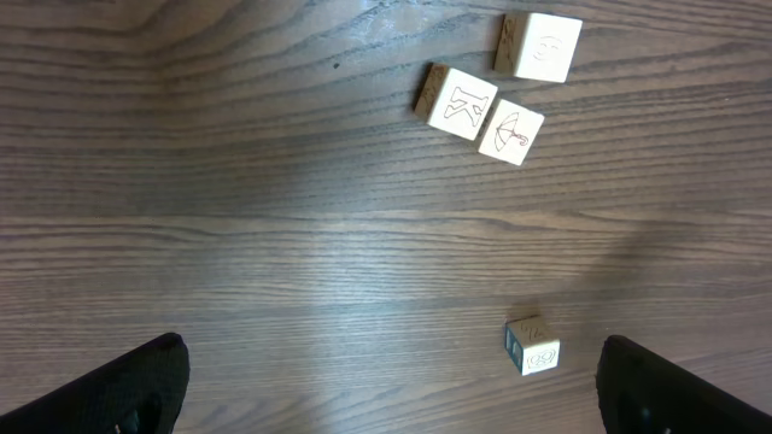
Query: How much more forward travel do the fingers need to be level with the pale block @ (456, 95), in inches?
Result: 5.3 in
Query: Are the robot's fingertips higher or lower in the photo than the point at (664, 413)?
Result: higher
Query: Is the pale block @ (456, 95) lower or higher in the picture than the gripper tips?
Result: higher
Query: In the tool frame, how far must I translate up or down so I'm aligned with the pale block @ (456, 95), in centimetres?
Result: up by 4.0 cm
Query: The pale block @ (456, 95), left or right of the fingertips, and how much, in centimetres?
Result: right by 3.5 cm
